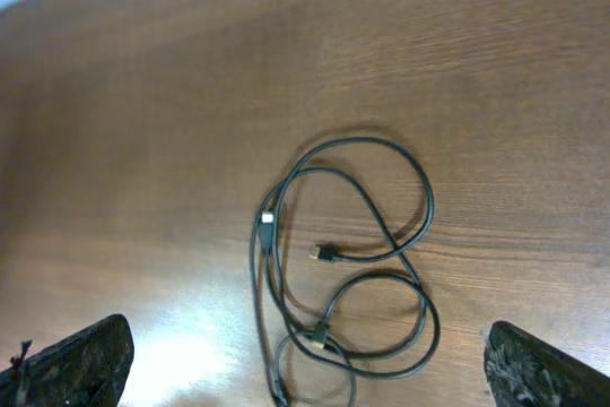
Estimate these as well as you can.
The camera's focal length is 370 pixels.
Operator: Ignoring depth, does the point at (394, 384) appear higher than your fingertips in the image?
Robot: No.
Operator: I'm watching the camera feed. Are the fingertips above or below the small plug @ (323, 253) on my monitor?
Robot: In the photo, the fingertips are below the small plug @ (323, 253).
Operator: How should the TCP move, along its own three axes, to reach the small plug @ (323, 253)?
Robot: It's 0.011 m right, 0.146 m down and 0.271 m forward in the gripper's frame.
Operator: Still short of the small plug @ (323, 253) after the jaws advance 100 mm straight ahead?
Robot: yes
